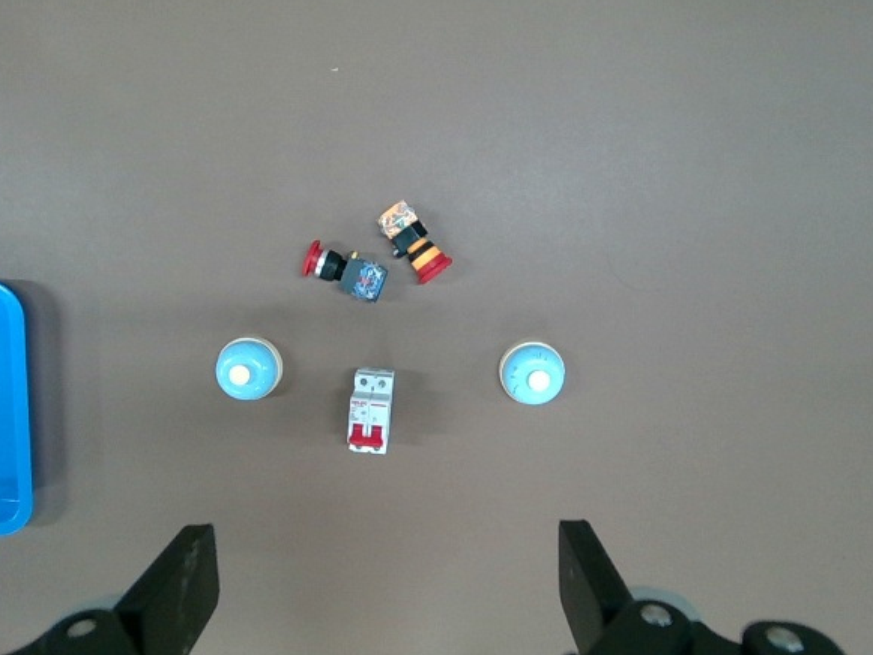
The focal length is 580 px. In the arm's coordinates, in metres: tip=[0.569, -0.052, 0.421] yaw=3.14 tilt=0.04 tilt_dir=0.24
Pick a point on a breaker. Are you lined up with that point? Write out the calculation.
Breaker: at (370, 412)
Where the gripper would land: (426, 327)
Gap right in the picture ≈ -0.051 m
Gap up in the picture ≈ -0.069 m
Picture right, in the arm's axes = (cos(yaw), sin(yaw)) = (cos(3.14), sin(3.14)) = (-1.000, 0.002)
Picture up, in the arm's axes = (-sin(yaw), cos(yaw)) = (-0.002, -1.000)
Move = gap right × picture right + gap up × picture up = -0.051 × (-1.000, 0.002) + (-0.069) × (-0.002, -1.000) = (0.051, 0.069) m
Goal = tip + move = (0.569, -0.052) + (0.051, 0.069) = (0.620, 0.017) m
Length of the move = √(0.051² + 0.069²) = 0.086 m
Lined up (within 0.02 m)? 0.086 ≥ 0.02, so no
